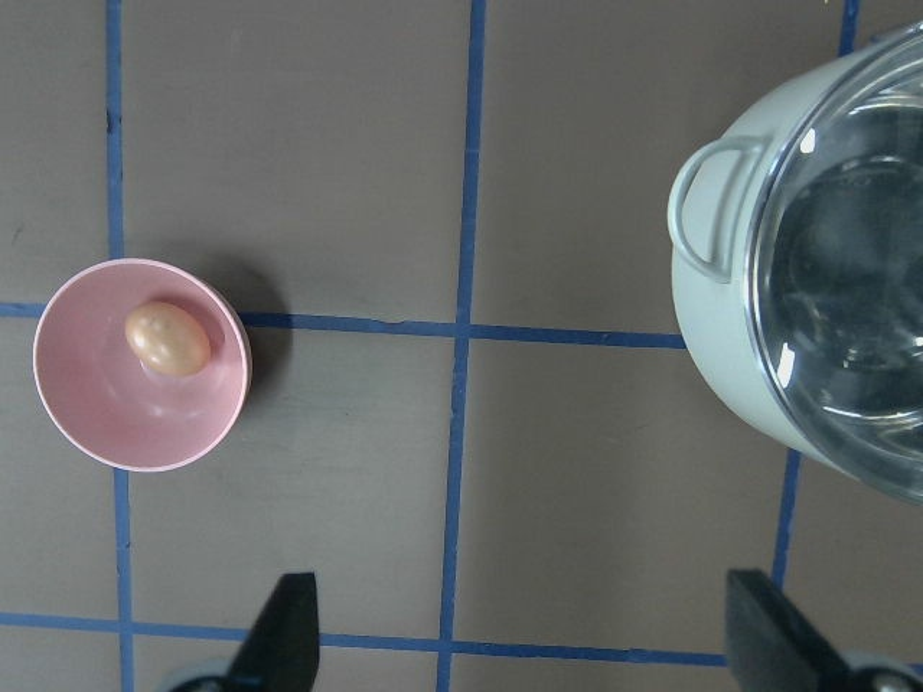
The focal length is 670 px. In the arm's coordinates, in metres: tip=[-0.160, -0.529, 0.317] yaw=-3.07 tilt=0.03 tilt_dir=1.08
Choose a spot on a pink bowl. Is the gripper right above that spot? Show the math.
Pink bowl: at (139, 418)
Spot straight below the gripper: (490, 370)
Offset right in the picture: about -0.238 m
Offset up in the picture: about -0.026 m
Picture right, in the arm's axes = (cos(yaw), sin(yaw)) = (cos(-3.07), sin(-3.07)) = (-0.997, -0.072)
Picture up, in the arm's axes = (-sin(yaw), cos(yaw)) = (0.072, -0.997)
Move = offset right * picture right + offset up * picture up = -0.238 * (-0.997, -0.072) + (-0.026) * (0.072, -0.997) = (0.235, 0.043) m
Goal = tip + move = (-0.160, -0.529) + (0.235, 0.043) = (0.075, -0.486) m
Distance to move = sqrt(0.235^2 + 0.043^2) = 0.239 m
Lined up (within 0.02 m)? 0.239 >= 0.02, so no
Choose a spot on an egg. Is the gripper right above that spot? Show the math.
Egg: at (165, 335)
Spot straight below the gripper: (490, 370)
Offset right in the picture: about -0.216 m
Offset up in the picture: about 0.031 m
Picture right, in the arm's axes = (cos(yaw), sin(yaw)) = (cos(-3.07), sin(-3.07)) = (-0.997, -0.072)
Picture up, in the arm's axes = (-sin(yaw), cos(yaw)) = (0.072, -0.997)
Move = offset right * picture right + offset up * picture up = -0.216 * (-0.997, -0.072) + 0.031 * (0.072, -0.997) = (0.218, -0.015) m
Goal = tip + move = (-0.160, -0.529) + (0.218, -0.015) = (0.058, -0.544) m
Distance to move = sqrt(0.218^2 + (-0.015)^2) = 0.219 m
Lined up (within 0.02 m)? 0.219 >= 0.02, so no
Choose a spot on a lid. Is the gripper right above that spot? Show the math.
Lid: at (834, 287)
Spot straight below the gripper: (490, 370)
Offset right in the picture: about 0.213 m
Offset up in the picture: about 0.058 m
Picture right, in the arm's axes = (cos(yaw), sin(yaw)) = (cos(-3.07), sin(-3.07)) = (-0.997, -0.072)
Picture up, in the arm's axes = (-sin(yaw), cos(yaw)) = (0.072, -0.997)
Move = offset right * picture right + offset up * picture up = 0.213 * (-0.997, -0.072) + 0.058 * (0.072, -0.997) = (-0.208, -0.073) m
Goal = tip + move = (-0.160, -0.529) + (-0.208, -0.073) = (-0.368, -0.602) m
Distance to move = sqrt((-0.208)^2 + (-0.073)^2) = 0.220 m
Lined up (within 0.02 m)? 0.220 >= 0.02, so no
